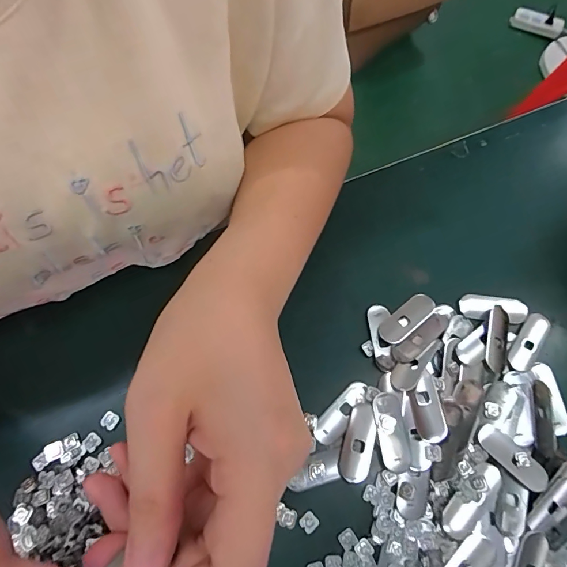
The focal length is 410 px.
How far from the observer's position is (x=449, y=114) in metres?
1.57

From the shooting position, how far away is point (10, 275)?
0.22 meters

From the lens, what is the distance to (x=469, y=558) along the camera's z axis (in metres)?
0.24

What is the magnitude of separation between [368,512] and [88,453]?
0.18m

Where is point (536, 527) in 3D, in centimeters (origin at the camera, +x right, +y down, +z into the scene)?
(15.8, 15.2, 25.7)

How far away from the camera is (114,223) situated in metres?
0.23

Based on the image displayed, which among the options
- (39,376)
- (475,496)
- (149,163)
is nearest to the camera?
(149,163)

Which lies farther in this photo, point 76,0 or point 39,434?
point 39,434

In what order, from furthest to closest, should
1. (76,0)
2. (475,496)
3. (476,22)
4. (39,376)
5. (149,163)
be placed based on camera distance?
(476,22)
(39,376)
(475,496)
(149,163)
(76,0)

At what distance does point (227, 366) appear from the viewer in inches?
5.80

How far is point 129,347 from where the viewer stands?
0.982 ft

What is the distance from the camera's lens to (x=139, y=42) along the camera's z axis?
17.7 cm

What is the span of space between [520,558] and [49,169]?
0.34 metres

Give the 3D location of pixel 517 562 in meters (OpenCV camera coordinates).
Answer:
(0.140, 0.167, 0.246)

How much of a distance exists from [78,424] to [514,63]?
67.42 inches

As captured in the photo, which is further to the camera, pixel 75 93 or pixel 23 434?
pixel 23 434

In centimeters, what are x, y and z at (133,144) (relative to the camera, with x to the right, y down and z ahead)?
(-7.3, -6.8, 20.1)

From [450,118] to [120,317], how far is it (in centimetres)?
161.0

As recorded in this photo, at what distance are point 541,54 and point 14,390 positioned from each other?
170.8 cm

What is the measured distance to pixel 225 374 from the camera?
0.476 ft

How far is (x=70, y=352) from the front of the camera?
0.30m

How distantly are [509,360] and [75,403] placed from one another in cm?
31.1

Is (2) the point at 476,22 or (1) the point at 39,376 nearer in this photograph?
(1) the point at 39,376
